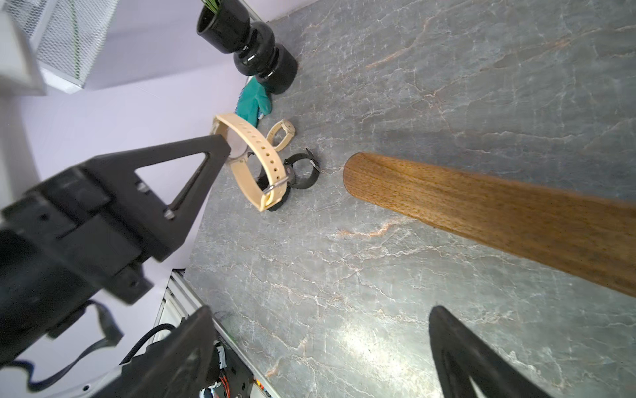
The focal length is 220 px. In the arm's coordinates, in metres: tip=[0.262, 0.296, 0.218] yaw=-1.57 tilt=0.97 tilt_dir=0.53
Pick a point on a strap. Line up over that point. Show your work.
Strap: at (283, 125)
Spot straight below the gripper: (428, 293)
Error right in the image ≈ -0.215 m
Error up in the image ≈ 0.271 m
Image right, in the arm's axes = (cos(yaw), sin(yaw)) = (cos(-1.57), sin(-1.57)) = (0.001, -1.000)
Image up, in the arm's axes = (-sin(yaw), cos(yaw)) = (1.000, 0.001)
Move = error right × image right + error up × image up = -0.215 × (0.001, -1.000) + 0.271 × (1.000, 0.001) = (0.271, 0.215) m
Goal = tip + move = (0.262, 0.296) + (0.271, 0.215) = (0.533, 0.511) m
Distance to move = √(0.271² + 0.215²) = 0.346 m
Lined up before the move (within 0.02 m)? 0.346 ≥ 0.02, so no
